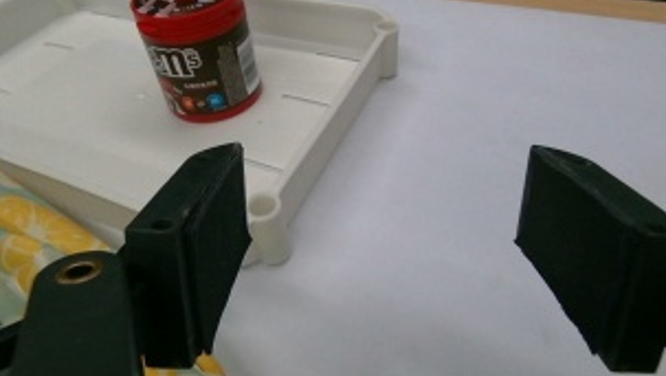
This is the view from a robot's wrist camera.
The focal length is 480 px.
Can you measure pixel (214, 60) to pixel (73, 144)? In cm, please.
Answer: roughly 11.1 centimeters
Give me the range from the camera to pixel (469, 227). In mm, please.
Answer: 238 millimeters or so.
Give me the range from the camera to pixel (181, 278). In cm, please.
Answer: 7.3 centimeters from the camera.
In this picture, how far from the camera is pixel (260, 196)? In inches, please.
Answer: About 8.4 inches.
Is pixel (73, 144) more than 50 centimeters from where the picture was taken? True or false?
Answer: false
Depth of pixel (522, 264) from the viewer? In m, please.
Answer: About 0.223 meters from the camera.
